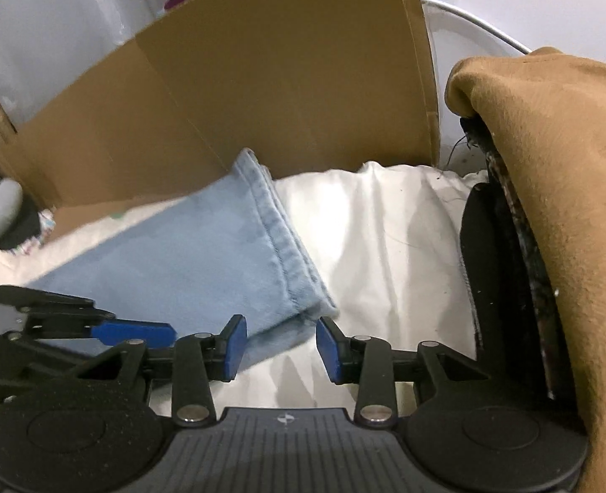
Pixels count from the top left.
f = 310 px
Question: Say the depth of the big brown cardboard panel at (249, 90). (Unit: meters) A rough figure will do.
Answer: 0.25 meters.

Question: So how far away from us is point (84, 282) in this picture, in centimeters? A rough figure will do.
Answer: 28 centimeters.

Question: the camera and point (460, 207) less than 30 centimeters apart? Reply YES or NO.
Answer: YES.

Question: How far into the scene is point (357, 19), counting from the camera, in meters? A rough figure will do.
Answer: 0.17 meters.

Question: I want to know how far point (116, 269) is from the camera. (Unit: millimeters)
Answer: 274 millimeters.

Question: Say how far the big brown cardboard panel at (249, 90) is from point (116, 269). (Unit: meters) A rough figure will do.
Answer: 0.22 meters.

